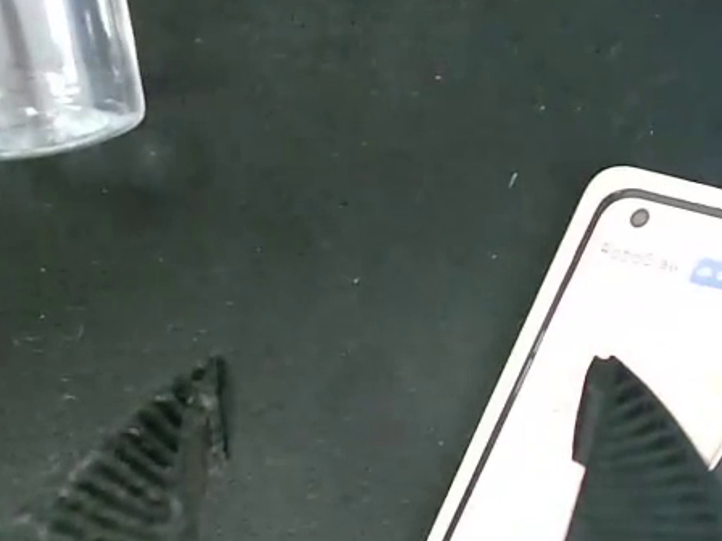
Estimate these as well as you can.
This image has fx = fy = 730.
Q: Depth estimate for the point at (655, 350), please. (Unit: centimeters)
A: 20.8
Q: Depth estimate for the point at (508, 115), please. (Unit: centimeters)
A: 17.5
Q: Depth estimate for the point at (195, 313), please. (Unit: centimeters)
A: 18.4
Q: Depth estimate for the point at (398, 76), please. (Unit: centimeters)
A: 16.7
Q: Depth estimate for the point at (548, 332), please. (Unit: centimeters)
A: 20.1
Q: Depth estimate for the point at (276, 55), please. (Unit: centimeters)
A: 16.0
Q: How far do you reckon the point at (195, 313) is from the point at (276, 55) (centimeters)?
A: 6.7
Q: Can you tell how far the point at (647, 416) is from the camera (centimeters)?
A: 11.0
